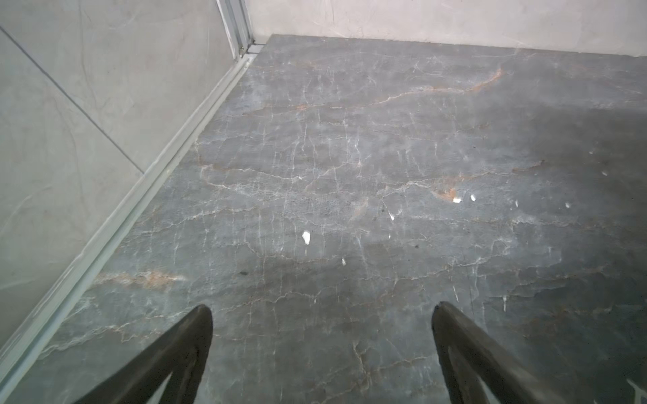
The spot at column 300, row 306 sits 0.152 m from the camera.
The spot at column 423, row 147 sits 0.226 m from the camera.
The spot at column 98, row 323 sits 0.152 m from the camera.
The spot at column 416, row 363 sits 0.133 m from the camera.
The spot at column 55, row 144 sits 0.202 m from the camera.
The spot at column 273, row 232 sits 0.183 m from the camera.
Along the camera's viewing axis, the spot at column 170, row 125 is 0.311 m out.
